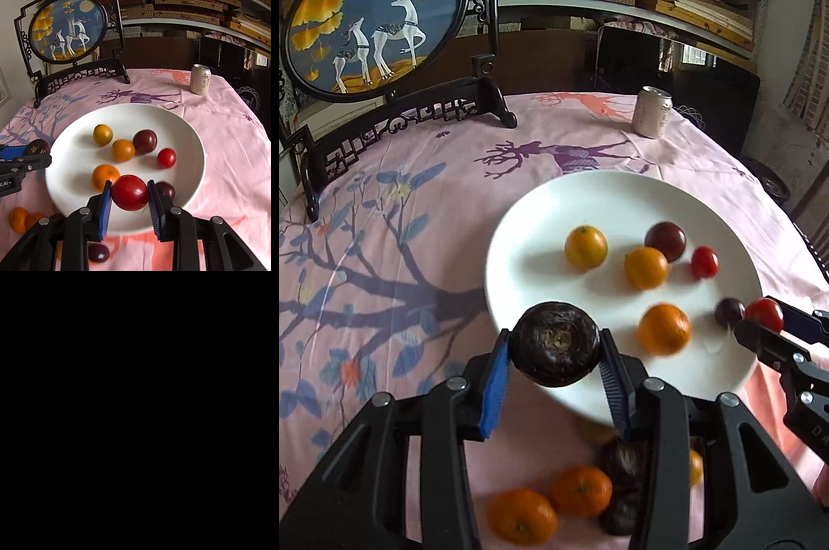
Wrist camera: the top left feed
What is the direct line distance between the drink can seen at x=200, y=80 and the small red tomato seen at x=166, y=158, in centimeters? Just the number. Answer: 30.7
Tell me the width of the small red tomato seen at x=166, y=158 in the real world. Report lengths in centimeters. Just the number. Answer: 2.8
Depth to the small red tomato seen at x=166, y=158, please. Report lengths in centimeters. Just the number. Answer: 19.4
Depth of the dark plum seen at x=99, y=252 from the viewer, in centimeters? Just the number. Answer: 12.2
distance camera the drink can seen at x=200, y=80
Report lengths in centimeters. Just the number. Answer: 34.4
